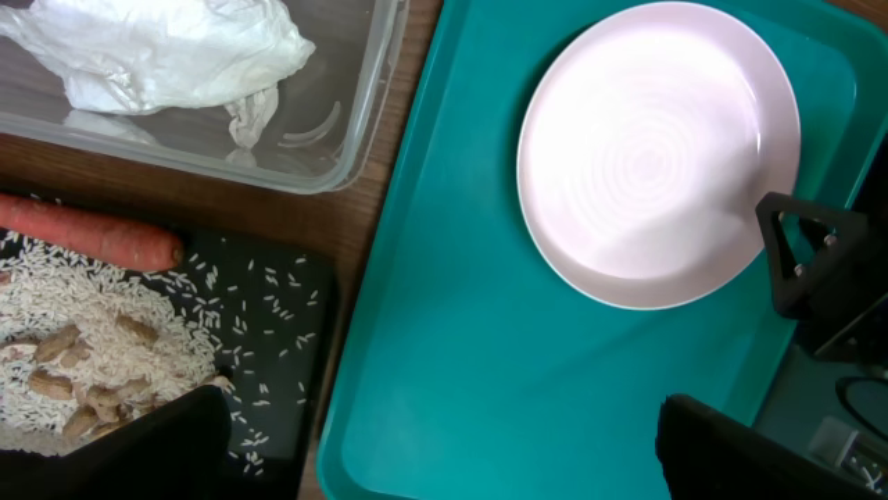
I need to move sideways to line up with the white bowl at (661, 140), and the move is 0.140 m to the right.
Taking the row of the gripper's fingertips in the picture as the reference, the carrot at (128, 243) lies above it.
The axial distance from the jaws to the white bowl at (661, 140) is 0.223 m.
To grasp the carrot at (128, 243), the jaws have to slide left.
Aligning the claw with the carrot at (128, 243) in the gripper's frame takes 0.173 m to the left and 0.032 m down.
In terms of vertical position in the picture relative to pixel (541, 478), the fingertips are further up.
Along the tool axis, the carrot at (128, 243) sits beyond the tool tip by 0.150 m.
